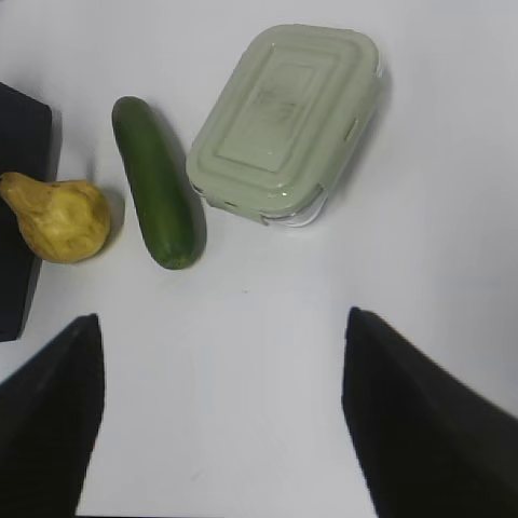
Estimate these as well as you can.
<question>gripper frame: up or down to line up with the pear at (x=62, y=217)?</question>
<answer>down</answer>
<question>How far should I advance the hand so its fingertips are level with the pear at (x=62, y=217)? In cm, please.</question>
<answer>26.8 cm</answer>
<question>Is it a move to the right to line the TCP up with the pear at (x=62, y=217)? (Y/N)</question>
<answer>N</answer>
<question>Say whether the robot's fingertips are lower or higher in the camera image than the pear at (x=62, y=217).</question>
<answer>lower</answer>
